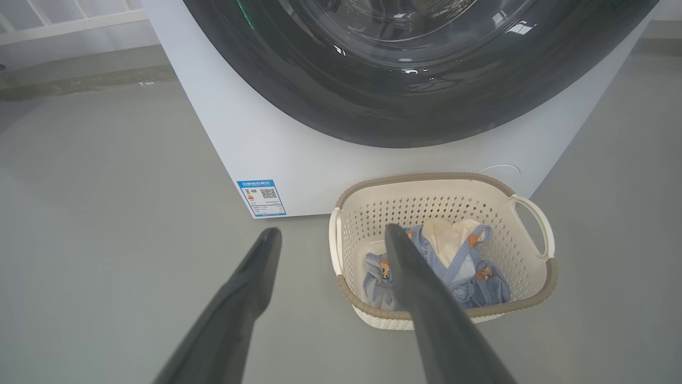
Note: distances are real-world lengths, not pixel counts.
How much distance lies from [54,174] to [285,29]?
2.743ft

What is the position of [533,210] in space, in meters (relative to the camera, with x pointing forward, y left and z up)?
(0.360, -0.269, -0.034)

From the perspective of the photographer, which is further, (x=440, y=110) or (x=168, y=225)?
(x=168, y=225)

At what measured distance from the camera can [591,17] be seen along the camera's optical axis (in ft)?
0.810

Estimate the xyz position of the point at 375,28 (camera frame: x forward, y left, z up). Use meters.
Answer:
(0.322, -0.044, 0.196)

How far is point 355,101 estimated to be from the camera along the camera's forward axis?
0.323 meters

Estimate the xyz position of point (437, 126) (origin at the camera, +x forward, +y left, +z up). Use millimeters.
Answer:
(337, -125, 77)

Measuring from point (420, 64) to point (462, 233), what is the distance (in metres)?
0.248

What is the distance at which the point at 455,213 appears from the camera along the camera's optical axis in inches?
18.55

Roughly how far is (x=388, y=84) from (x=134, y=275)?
1.845ft

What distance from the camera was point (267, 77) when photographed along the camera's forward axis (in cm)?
29.5

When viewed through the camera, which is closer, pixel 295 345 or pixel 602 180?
pixel 295 345

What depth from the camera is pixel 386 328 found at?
1.288 feet

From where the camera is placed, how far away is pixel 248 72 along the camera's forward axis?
29.0cm

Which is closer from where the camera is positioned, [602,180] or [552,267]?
[552,267]

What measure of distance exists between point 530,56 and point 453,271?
28.5 centimetres

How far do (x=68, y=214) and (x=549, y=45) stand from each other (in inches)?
37.31

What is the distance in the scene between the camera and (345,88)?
0.316m

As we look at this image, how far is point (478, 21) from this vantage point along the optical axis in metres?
0.305

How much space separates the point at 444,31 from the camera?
321 millimetres

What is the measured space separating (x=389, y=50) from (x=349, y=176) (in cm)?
20.4
